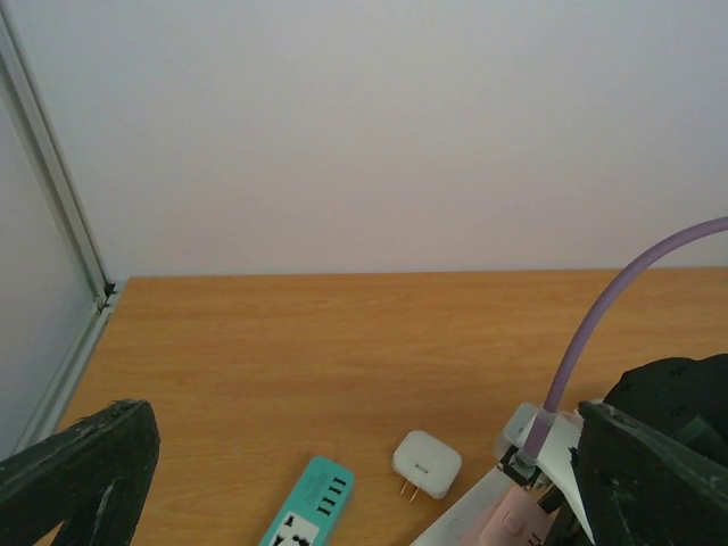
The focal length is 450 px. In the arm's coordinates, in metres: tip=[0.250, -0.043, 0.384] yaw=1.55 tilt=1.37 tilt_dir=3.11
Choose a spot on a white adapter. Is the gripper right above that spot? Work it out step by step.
White adapter: pixel (428, 465)
Going straight down, the gripper lands: below the picture
Error right in the picture ≈ 0.094 m
Error up in the picture ≈ 0.192 m
Picture right, in the arm's axes = (cos(yaw), sin(yaw)) = (cos(1.55), sin(1.55)) = (0.021, 1.000)
Picture up, in the arm's axes = (-sin(yaw), cos(yaw)) = (-1.000, 0.021)
Move = error right × picture right + error up × picture up = 0.094 × (0.021, 1.000) + 0.192 × (-1.000, 0.021) = (-0.190, 0.098) m
Goal = tip + move = (0.250, -0.043) + (-0.190, 0.098) = (0.060, 0.055) m
Length of the move = √((-0.190)² + 0.098²) = 0.214 m
Lined up (within 0.02 m)? 0.214 ≥ 0.02, so no
